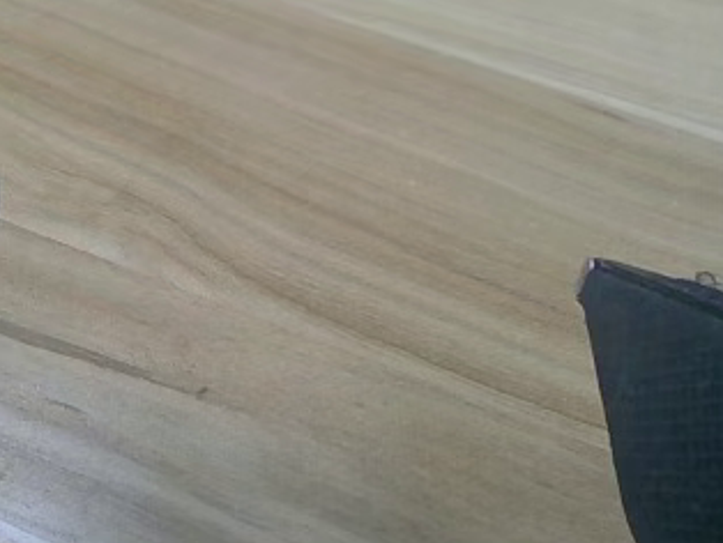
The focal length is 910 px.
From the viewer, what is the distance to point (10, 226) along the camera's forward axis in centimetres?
22.8

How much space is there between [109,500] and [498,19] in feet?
0.532

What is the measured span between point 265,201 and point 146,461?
0.070 m

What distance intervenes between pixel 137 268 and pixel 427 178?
0.251ft

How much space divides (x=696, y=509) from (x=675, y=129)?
17.4 cm

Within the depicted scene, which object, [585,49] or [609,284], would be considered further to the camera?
[585,49]

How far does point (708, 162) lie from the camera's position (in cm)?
23.8

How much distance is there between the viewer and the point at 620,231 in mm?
230

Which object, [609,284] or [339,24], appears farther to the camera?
[339,24]

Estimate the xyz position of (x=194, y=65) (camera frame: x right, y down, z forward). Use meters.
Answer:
(-0.046, -0.057, 0.247)

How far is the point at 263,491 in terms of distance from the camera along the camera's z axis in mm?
203

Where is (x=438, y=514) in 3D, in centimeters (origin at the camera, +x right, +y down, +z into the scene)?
(1.6, 5.1, 20.1)

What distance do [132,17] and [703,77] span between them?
0.157 metres

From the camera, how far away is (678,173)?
0.237m

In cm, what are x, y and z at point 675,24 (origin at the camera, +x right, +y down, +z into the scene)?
(8.4, -6.7, 25.5)

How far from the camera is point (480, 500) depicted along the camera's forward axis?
202 mm

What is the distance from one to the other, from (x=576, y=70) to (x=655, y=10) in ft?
0.100

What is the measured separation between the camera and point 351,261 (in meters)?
0.224

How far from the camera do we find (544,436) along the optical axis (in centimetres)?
20.7

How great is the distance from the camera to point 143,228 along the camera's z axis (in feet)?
0.746
